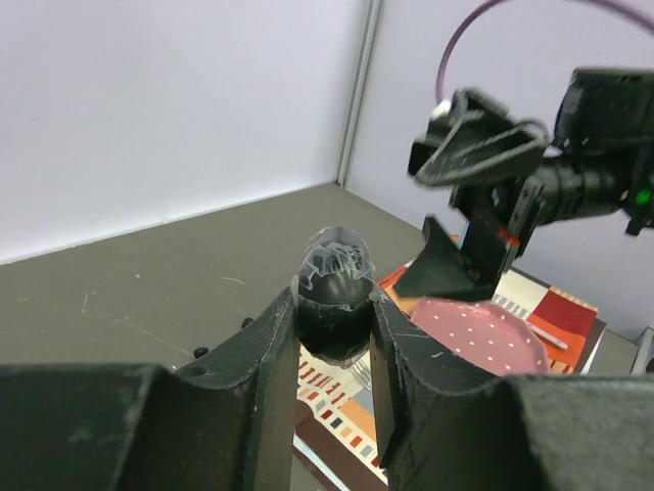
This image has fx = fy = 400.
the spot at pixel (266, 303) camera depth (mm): 580
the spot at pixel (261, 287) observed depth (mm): 609
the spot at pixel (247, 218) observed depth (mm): 782
